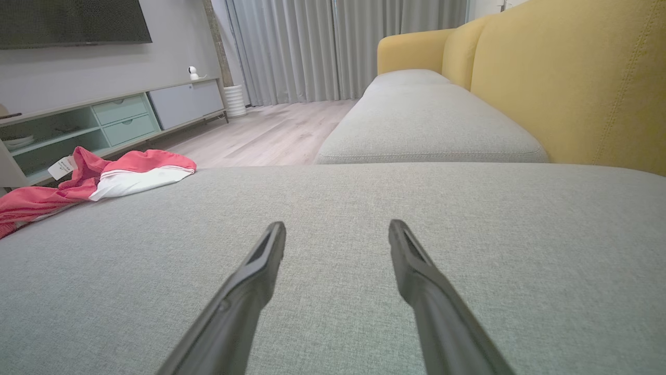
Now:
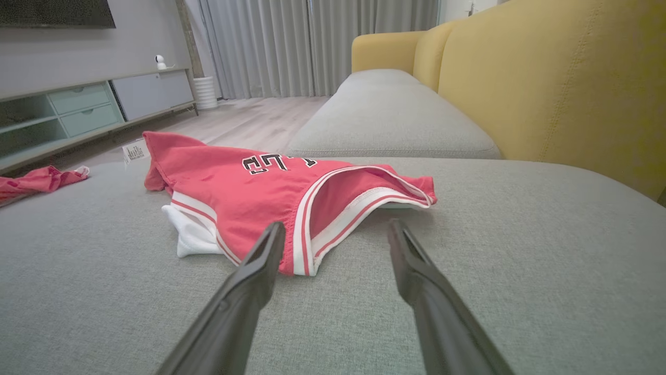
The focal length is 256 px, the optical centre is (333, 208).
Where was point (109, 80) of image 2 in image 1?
[146, 92]
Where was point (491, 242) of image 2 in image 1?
[559, 260]
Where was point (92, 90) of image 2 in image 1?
[131, 101]
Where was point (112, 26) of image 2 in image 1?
[149, 40]
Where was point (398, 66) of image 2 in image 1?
[426, 66]
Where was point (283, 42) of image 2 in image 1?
[309, 48]
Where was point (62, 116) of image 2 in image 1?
[104, 126]
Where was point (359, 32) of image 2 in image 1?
[384, 34]
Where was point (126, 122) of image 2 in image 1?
[162, 130]
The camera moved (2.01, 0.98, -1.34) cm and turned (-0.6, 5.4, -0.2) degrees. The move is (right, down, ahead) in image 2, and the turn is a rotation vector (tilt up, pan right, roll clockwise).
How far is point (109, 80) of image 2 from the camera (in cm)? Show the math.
In image 1: (146, 92)
Lens distortion: too large to triangulate
Depth ≈ 187.0 cm
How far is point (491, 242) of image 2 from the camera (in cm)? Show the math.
In image 1: (559, 260)
Lens distortion: too large to triangulate
Depth ≈ 23.9 cm
